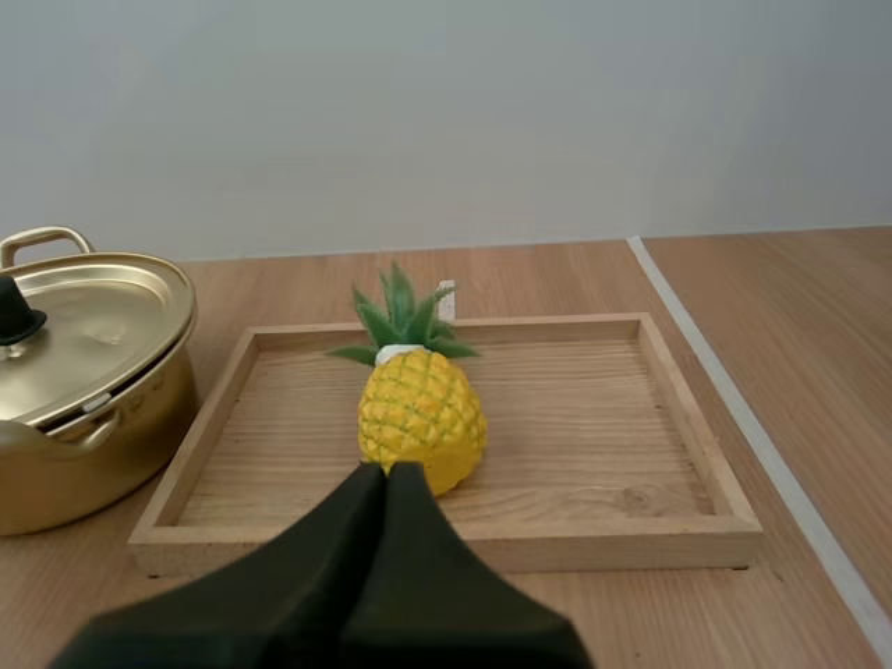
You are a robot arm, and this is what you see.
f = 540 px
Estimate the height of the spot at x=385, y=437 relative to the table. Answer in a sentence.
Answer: Measured up from the table, the spot at x=385, y=437 is at 55 mm.
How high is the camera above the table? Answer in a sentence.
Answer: The lens's height over the table is 217 mm.
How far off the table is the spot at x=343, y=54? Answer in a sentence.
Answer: The spot at x=343, y=54 is 160 mm above the table.
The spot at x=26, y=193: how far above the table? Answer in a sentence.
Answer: Relative to the table, the height of the spot at x=26, y=193 is 72 mm.
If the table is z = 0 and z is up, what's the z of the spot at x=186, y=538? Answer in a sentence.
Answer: Measured up from the table, the spot at x=186, y=538 is at 23 mm.
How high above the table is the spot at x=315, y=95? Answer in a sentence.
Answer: Relative to the table, the height of the spot at x=315, y=95 is 133 mm.
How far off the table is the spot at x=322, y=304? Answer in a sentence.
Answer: The spot at x=322, y=304 is 0 mm above the table.
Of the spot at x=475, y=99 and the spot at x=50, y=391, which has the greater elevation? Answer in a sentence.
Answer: Of the spot at x=475, y=99 and the spot at x=50, y=391, the spot at x=475, y=99 is higher.
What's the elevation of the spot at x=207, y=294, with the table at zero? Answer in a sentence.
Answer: Relative to the table, the height of the spot at x=207, y=294 is 0 mm.
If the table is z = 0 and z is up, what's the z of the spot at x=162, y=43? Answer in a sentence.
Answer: Measured up from the table, the spot at x=162, y=43 is at 175 mm.
